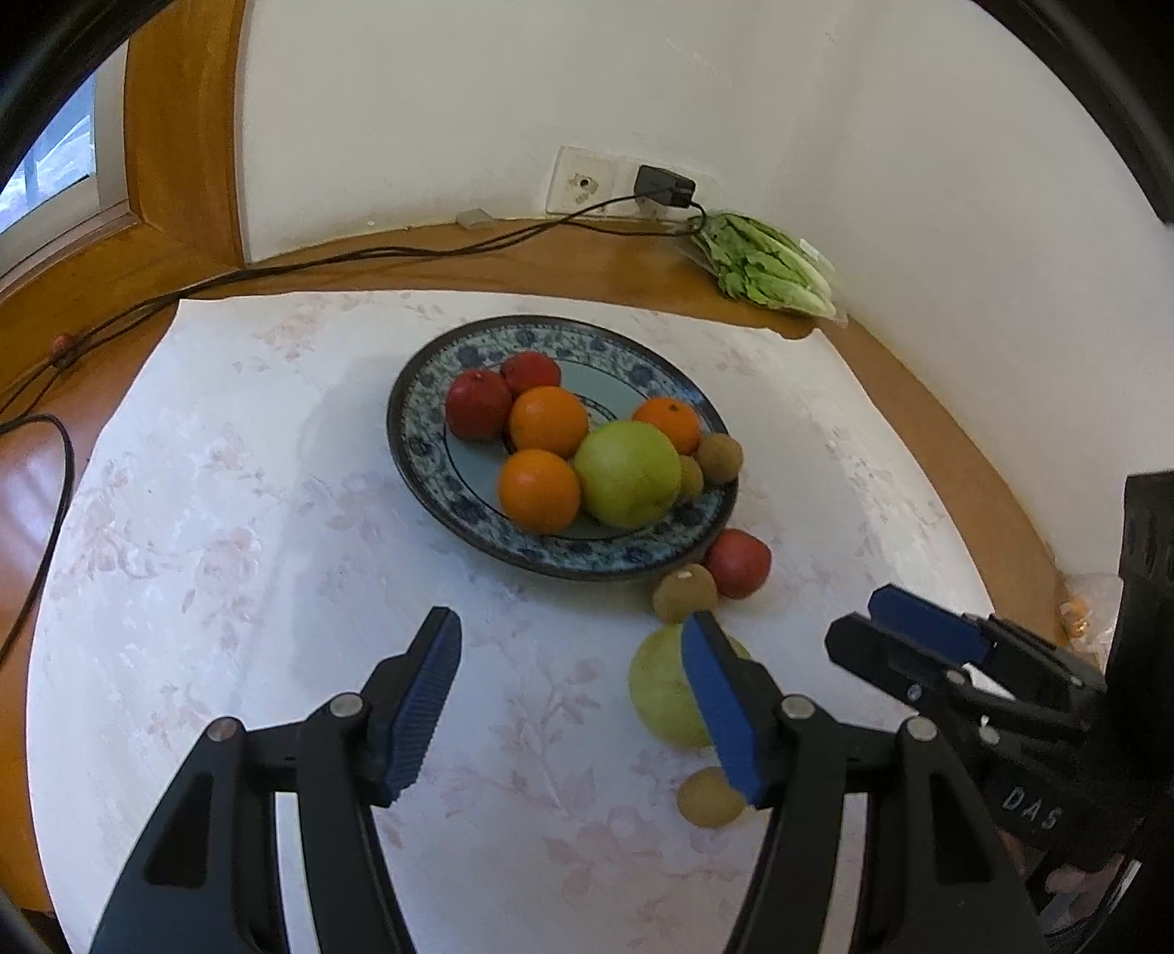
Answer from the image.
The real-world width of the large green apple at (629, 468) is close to 4 cm.
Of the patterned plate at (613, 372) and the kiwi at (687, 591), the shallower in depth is the kiwi.
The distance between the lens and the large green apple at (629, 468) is 17 cm.
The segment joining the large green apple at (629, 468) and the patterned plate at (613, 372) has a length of 12 cm.
